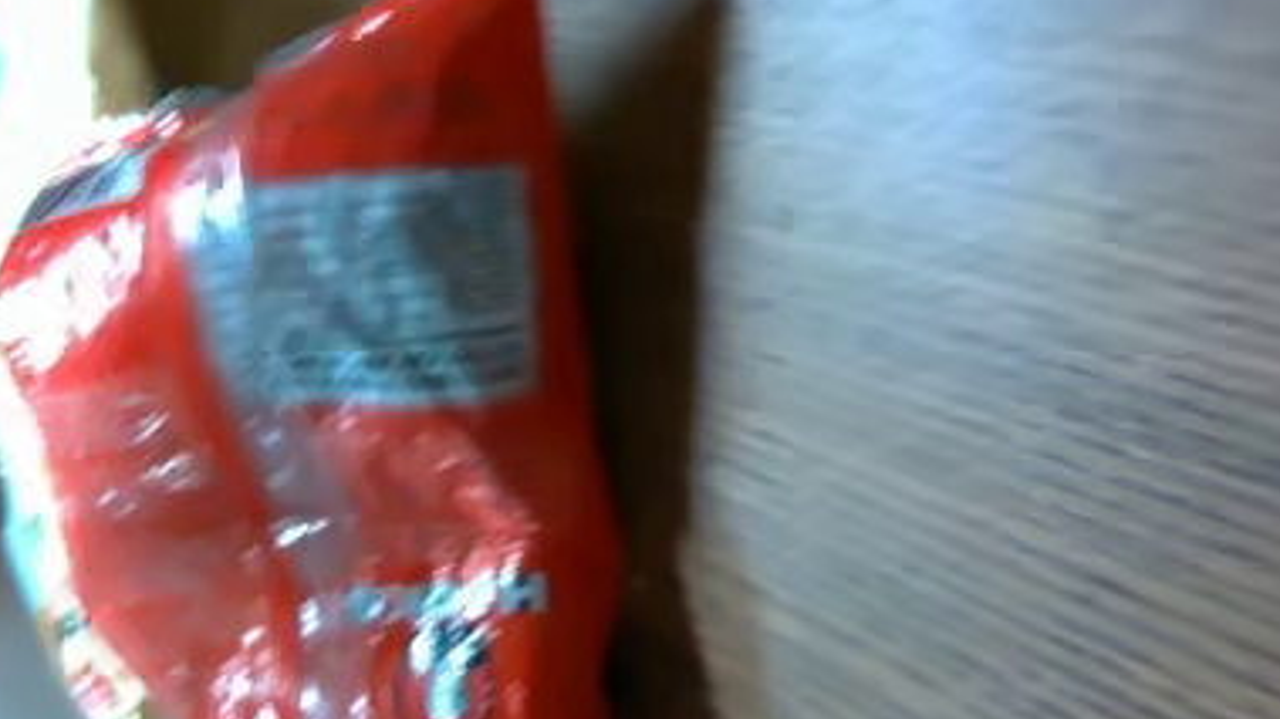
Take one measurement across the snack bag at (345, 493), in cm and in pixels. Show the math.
Physical size ≈ 8.5 cm
Edges: (62, 529), (595, 463)
Apparent size = √((595 - 62)² + (529 - 463)²) = 537 px
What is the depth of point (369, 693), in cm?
17.0
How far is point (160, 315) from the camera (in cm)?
15.0
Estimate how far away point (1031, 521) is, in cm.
12.4
